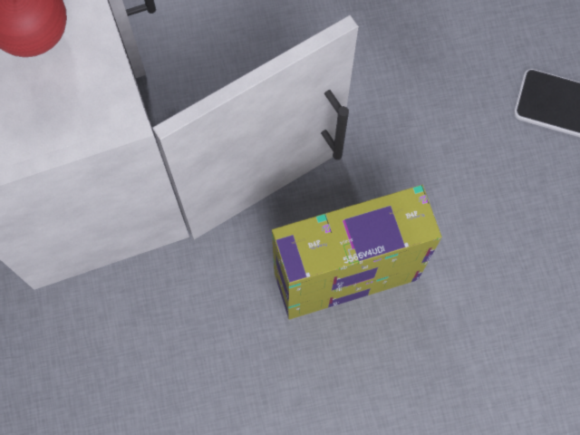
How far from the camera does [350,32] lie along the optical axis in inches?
36.80

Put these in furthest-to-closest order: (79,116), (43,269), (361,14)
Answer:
(361,14), (43,269), (79,116)

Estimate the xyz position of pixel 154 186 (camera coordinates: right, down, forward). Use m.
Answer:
(-0.137, -0.032, 1.024)

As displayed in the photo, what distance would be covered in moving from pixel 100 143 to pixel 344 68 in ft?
0.862

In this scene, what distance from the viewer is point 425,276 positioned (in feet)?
4.000

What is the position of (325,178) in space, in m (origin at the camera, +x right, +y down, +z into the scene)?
(0.044, -0.048, 1.254)

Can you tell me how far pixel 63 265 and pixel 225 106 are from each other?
1.167 ft

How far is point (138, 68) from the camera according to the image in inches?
49.82

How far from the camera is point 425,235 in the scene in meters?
1.028

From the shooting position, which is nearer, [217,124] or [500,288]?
[217,124]

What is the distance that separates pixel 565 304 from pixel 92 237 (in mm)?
561

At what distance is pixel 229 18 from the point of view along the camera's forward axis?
51.79 inches

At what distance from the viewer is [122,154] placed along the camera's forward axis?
91.8 centimetres

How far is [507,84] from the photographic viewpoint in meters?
1.290

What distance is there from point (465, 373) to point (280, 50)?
469 mm

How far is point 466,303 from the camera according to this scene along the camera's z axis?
1210 millimetres

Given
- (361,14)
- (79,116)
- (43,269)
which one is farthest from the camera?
(361,14)

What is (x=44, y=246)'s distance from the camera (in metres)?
1.079

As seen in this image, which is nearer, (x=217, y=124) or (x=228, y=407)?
(x=217, y=124)

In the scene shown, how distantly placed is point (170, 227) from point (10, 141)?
0.301 m

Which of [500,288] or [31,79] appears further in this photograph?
[500,288]

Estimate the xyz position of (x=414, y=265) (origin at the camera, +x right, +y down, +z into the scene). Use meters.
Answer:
(0.139, 0.054, 1.127)

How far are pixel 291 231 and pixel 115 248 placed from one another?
251mm
